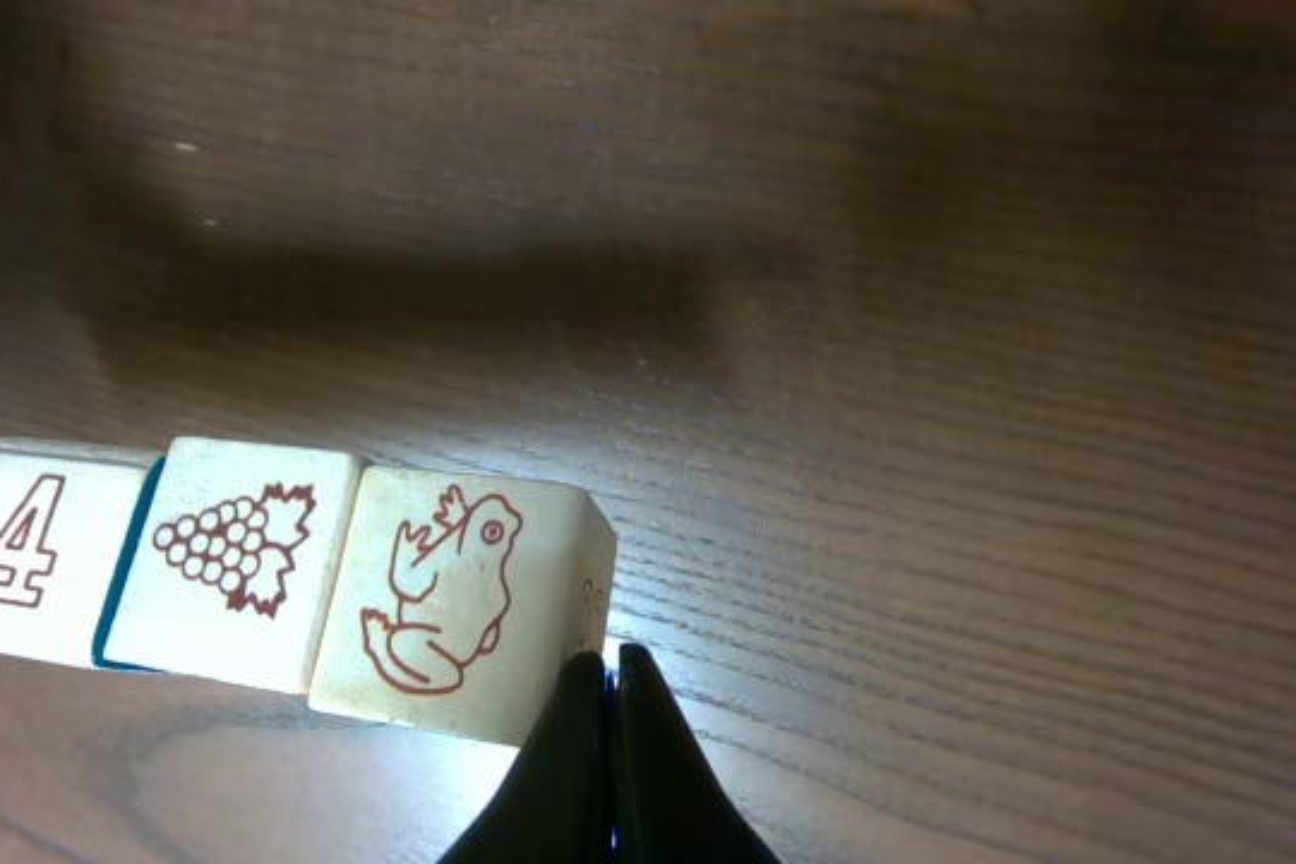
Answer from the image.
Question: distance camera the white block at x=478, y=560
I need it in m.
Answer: Approx. 0.09 metres.

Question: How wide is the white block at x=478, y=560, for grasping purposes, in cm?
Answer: Approx. 3 centimetres.

